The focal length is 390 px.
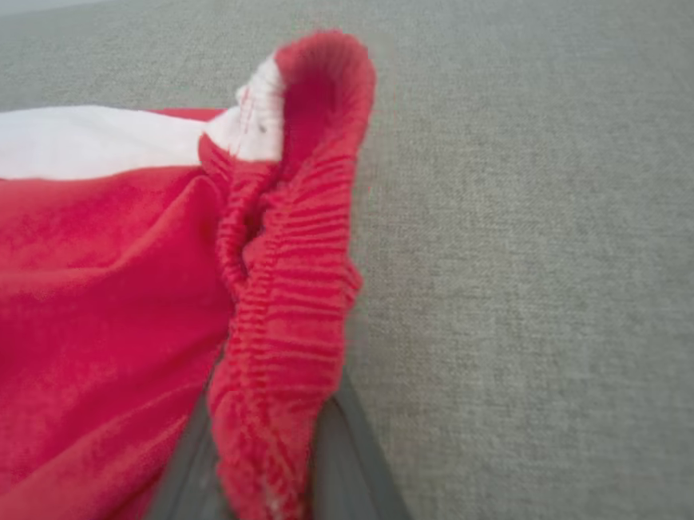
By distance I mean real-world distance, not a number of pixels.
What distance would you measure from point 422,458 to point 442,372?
0.055ft

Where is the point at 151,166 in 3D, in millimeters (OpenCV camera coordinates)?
(-53, -26, 101)

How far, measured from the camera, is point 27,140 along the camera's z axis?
10.7cm

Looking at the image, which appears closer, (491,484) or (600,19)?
(491,484)

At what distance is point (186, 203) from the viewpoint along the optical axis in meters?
0.093

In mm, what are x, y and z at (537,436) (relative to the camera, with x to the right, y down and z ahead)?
(35, 33, 77)

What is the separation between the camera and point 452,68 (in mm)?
138

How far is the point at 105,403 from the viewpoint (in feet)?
0.251

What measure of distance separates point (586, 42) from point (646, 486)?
14.9 cm

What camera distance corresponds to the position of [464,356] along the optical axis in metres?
0.083

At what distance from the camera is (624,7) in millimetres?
174

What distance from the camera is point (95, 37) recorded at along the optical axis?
0.135m

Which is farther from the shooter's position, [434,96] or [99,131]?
[434,96]

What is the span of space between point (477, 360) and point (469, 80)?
0.313 ft

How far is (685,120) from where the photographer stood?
13.4 centimetres

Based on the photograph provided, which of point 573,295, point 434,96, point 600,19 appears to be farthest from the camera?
point 600,19

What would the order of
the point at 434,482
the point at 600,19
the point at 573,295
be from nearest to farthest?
the point at 434,482 < the point at 573,295 < the point at 600,19

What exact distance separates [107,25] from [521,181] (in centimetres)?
16.0

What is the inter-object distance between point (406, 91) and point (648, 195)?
72 millimetres

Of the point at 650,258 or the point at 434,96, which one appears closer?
the point at 650,258

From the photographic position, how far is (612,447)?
0.255 ft

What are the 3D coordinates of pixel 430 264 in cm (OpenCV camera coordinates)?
(1.9, 0.1, 9.4)
